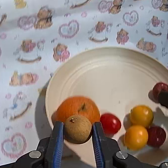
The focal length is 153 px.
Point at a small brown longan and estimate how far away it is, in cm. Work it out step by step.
Pixel: (78, 129)
Endpoints: (77, 114), (77, 144)
Apparent span = 144 - 114 = 30 px
Physical span ≈ 2.3 cm
Distance = focal length × physical span / apparent span = 153 × 2.3 / 30 = 11.7 cm
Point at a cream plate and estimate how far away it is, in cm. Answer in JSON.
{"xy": [111, 69], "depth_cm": 24.0}
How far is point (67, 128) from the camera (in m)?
0.12
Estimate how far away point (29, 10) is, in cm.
18.5
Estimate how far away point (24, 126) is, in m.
0.19
